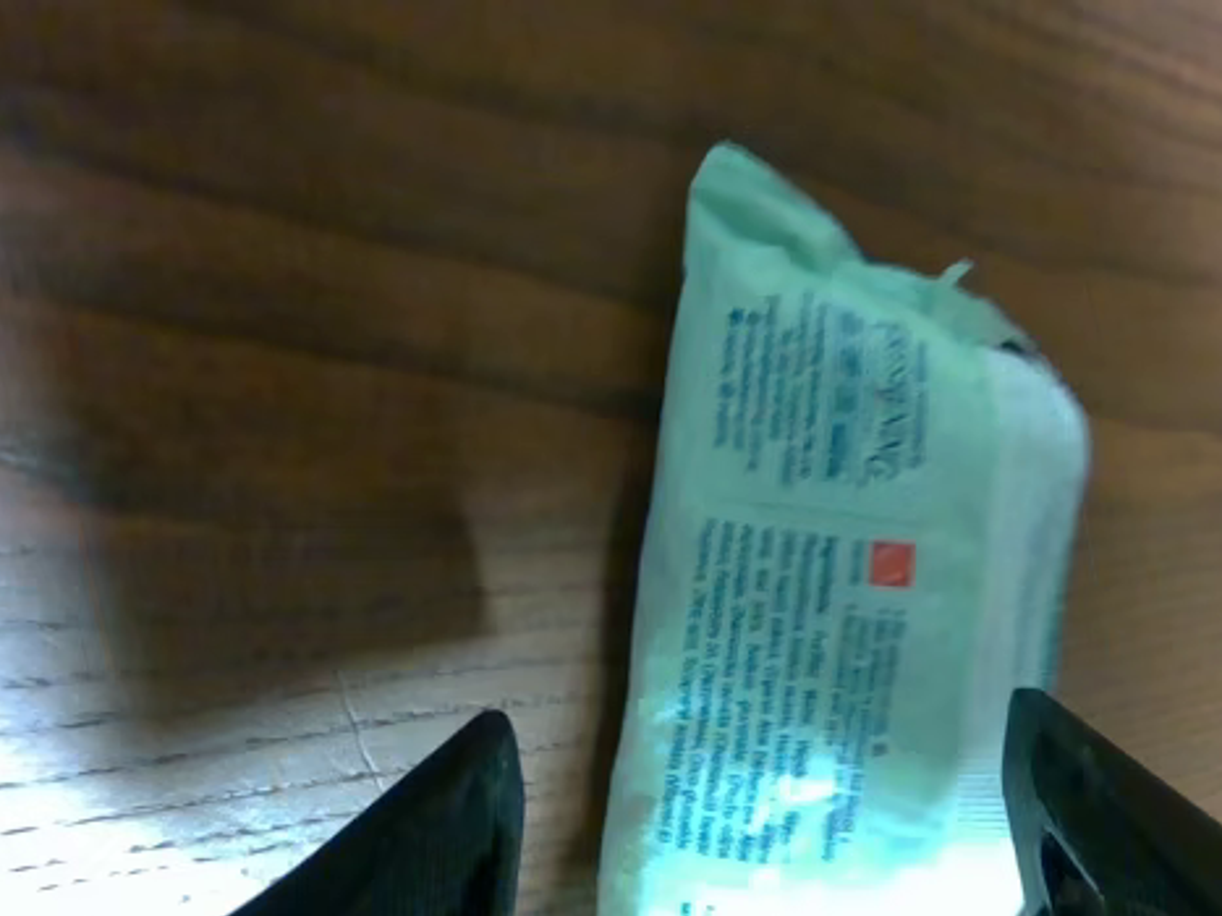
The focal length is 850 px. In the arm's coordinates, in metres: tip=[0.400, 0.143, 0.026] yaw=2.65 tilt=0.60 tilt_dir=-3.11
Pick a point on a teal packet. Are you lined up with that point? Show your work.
Teal packet: at (872, 454)
Spot straight below the gripper: (692, 739)
Offset right in the picture ~ 0.021 m
Offset up in the picture ~ 0.035 m
Picture right, in the arm's axes = (cos(yaw), sin(yaw)) = (cos(2.65), sin(2.65)) = (-0.882, 0.472)
Picture up, in the arm's axes = (-sin(yaw), cos(yaw)) = (-0.472, -0.882)
Move = offset right * picture right + offset up * picture up = 0.021 * (-0.882, 0.472) + 0.035 * (-0.472, -0.882) = (-0.035, -0.021) m
Goal = tip + move = (0.400, 0.143) + (-0.035, -0.021) = (0.365, 0.122) m
Length of the move = sqrt((-0.035)**2 + (-0.021)**2) = 0.041 m
Lined up (within 0.02 m)? 0.041 >= 0.02, so no
